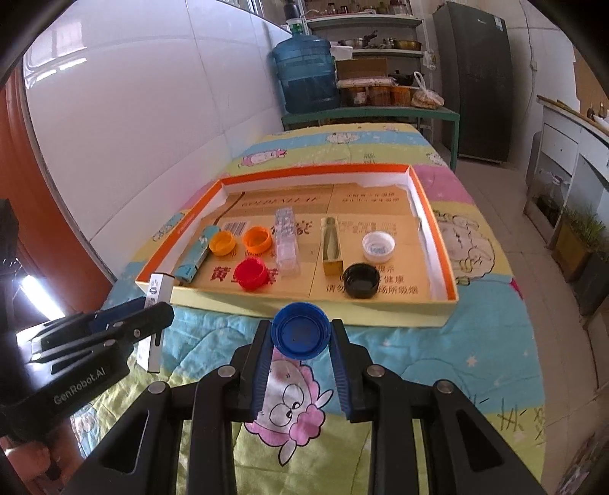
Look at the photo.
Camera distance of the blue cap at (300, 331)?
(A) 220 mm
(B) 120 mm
B
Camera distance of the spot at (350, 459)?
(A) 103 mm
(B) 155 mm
A
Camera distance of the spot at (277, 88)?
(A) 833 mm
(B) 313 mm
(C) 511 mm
A
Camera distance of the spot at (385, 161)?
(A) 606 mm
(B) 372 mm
B
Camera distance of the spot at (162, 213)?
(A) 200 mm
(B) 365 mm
B
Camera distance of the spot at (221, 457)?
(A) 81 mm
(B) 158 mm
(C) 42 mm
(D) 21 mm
C
